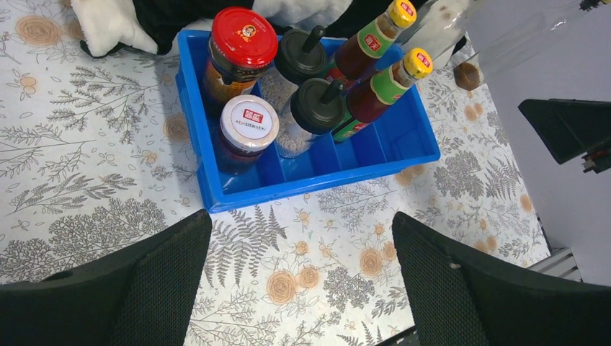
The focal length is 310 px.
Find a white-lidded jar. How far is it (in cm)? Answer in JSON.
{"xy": [248, 125], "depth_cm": 32.0}
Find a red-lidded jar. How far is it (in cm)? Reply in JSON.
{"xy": [243, 42], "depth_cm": 29.6}
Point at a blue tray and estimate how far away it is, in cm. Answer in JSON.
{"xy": [393, 145], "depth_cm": 53.6}
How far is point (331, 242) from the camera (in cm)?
44.2
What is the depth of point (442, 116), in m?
0.641
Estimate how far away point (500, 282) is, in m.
0.068
